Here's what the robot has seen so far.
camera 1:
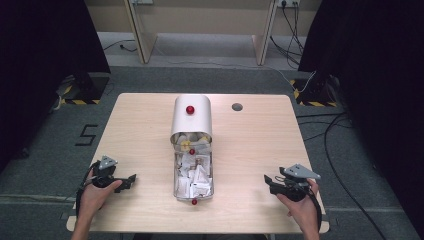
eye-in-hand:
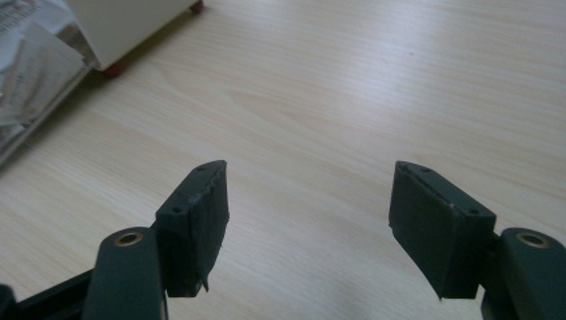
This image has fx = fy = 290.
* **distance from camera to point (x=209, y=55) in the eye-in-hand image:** 262 millimetres
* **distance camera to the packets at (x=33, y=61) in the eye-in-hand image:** 179 millimetres
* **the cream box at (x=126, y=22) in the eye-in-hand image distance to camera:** 226 millimetres
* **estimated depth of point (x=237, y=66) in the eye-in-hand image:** 251 millimetres
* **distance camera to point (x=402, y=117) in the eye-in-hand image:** 209 millimetres
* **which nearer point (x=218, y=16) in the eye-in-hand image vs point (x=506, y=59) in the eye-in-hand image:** point (x=506, y=59) in the eye-in-hand image
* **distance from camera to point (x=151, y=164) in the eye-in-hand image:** 188 millimetres
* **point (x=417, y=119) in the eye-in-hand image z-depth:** 208 millimetres
